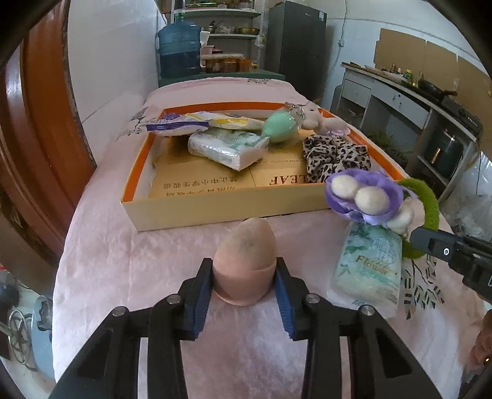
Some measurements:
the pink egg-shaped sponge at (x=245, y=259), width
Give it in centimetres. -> 3.5 cm
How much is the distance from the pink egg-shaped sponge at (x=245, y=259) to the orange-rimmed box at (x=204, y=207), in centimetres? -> 5.7 cm
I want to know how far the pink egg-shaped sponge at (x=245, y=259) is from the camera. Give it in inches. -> 3.8 in
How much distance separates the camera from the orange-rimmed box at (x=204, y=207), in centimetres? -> 13.5 cm
